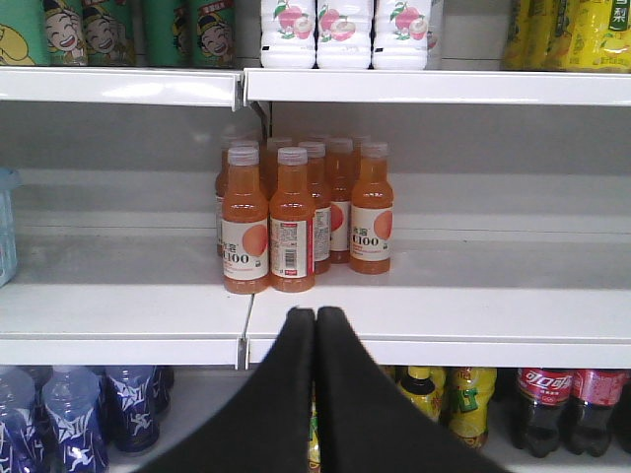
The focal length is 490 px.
more distant: the surface at <565, 129> or the surface at <174, 26>: The surface at <565, 129>
the surface at <187, 260> ↔ the surface at <452, 423> distance: 19 inches
distance between the surface at <246, 349> and the surface at <565, 129>: 26 inches
front-most of the surface at <255, 202>, the surface at <187, 260>: The surface at <255, 202>
the surface at <246, 349> distance to camera: 22 inches
depth at the surface at <452, 423>: 31 inches
the surface at <337, 374> observed depth: 3 inches
